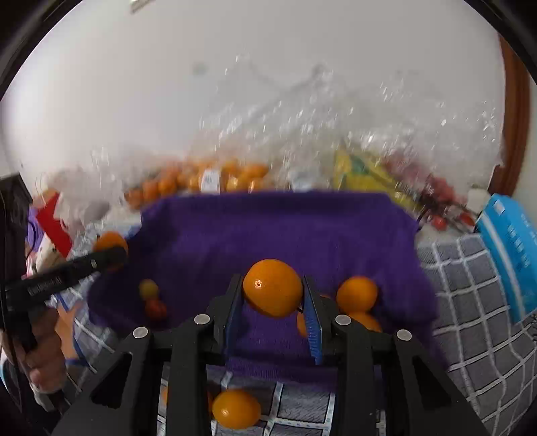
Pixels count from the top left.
[INFO] measured depth of the smooth orange @ [271, 285]: 10 centimeters
[INFO] estimated width of the smooth orange @ [271, 285]: 3 centimeters
